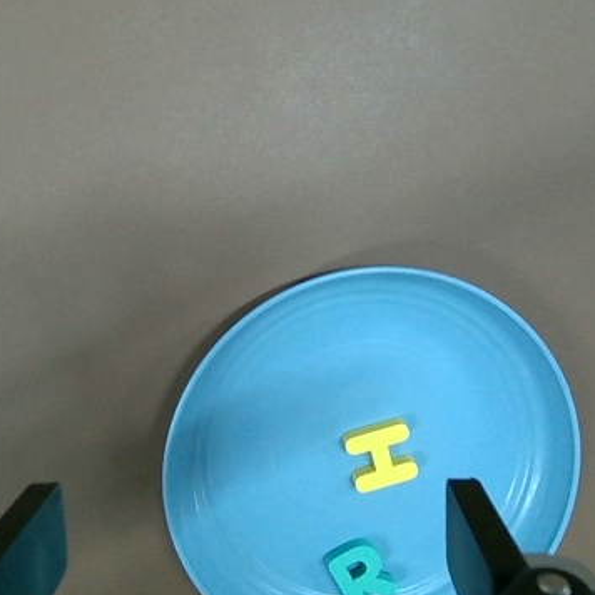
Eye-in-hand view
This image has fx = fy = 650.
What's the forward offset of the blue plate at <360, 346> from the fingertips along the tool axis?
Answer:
approximately 148 millimetres
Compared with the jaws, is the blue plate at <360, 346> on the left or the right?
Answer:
right
